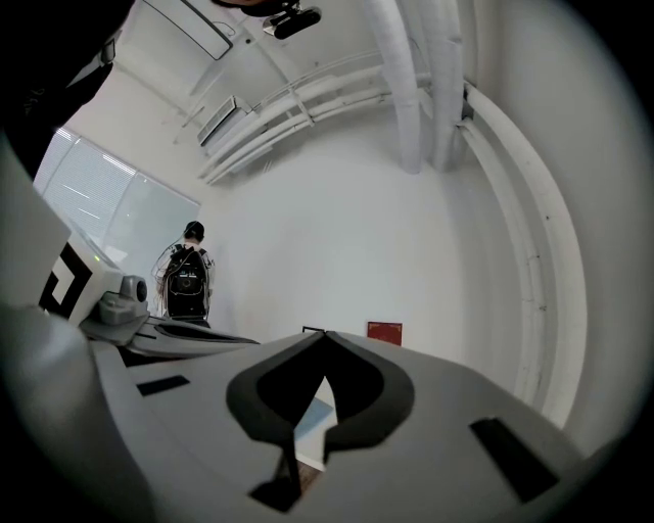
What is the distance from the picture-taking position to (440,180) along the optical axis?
79.1cm

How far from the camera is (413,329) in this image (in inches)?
26.18

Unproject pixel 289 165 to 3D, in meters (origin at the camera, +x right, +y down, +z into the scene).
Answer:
(-0.410, -0.998, 1.526)

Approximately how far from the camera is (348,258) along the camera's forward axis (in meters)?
0.927

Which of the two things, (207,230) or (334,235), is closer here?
(334,235)

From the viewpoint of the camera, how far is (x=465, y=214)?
2.237 ft

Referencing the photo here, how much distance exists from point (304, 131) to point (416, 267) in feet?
6.912

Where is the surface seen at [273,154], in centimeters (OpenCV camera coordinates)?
(-73.4, -139.7, 182.1)

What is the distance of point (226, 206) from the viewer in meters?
1.999

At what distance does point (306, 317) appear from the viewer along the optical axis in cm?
94.4

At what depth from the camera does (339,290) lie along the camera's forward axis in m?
0.897

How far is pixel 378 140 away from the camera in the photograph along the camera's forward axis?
1.100 meters

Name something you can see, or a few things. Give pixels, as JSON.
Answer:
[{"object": "notebook", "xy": [312, 420]}]

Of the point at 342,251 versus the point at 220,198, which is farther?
the point at 220,198

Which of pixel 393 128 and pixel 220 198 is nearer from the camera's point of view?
pixel 393 128

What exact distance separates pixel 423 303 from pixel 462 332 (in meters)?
0.243

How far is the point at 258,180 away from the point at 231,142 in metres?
0.578

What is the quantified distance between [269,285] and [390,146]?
1.476m
